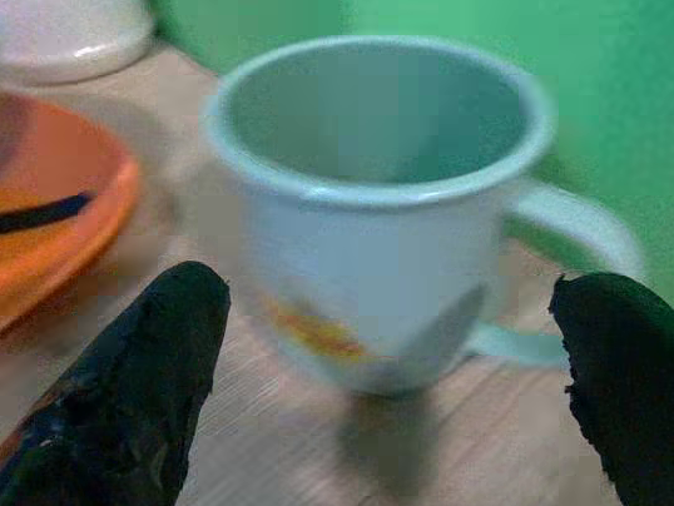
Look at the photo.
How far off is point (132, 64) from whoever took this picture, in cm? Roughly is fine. Looks like 33cm.
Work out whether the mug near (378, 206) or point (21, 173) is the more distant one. Point (21, 173), I'd say.
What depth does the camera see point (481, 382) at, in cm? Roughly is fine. Close to 16cm.
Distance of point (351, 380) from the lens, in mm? About 154mm.
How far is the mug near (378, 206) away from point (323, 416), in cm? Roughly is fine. I get 7cm.
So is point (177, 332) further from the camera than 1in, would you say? yes
